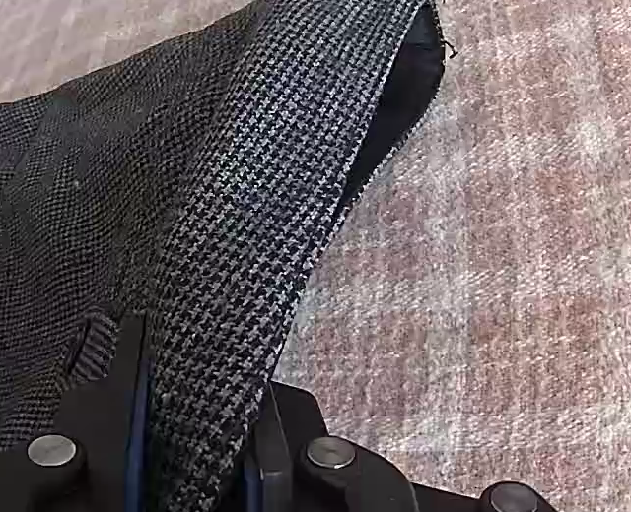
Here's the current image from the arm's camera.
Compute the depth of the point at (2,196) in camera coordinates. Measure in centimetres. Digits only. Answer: 25.1
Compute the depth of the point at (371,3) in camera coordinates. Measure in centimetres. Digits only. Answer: 16.6
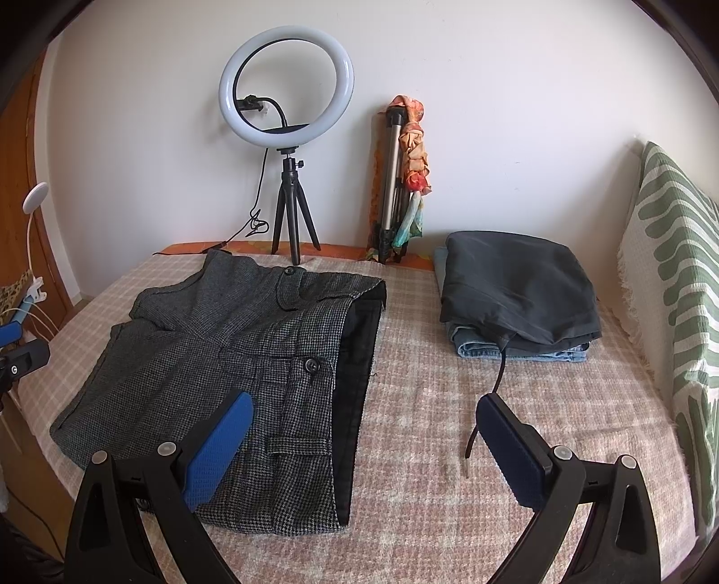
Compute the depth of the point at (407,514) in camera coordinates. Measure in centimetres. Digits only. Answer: 17.7
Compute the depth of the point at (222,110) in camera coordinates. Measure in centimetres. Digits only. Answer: 36.2
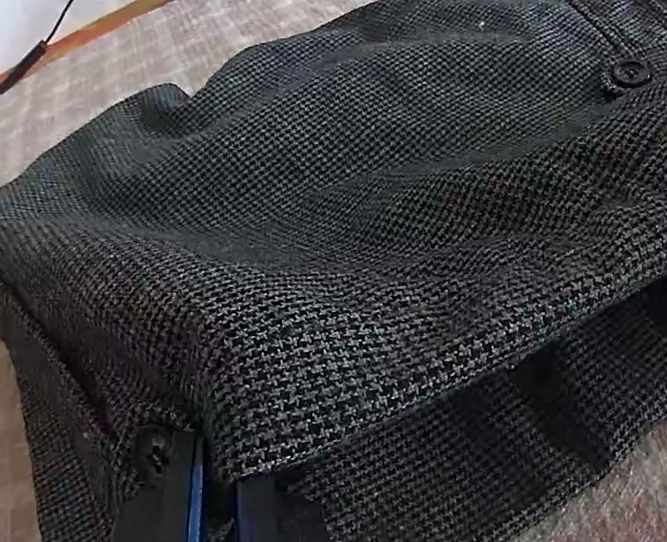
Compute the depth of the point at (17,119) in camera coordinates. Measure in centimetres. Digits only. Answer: 42.3
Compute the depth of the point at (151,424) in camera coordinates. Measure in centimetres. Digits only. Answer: 12.8
